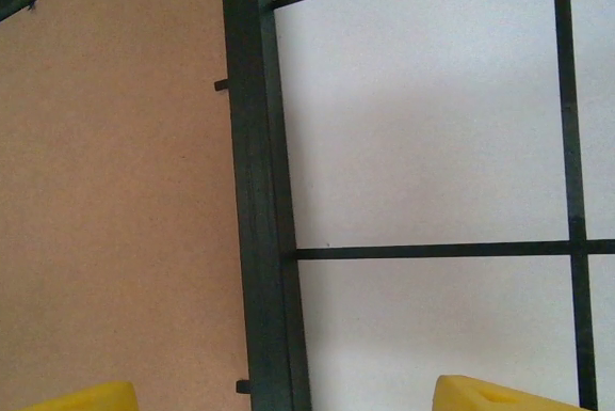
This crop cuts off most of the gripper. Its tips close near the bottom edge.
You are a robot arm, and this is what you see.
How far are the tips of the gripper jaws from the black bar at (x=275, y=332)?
4.9 centimetres away.

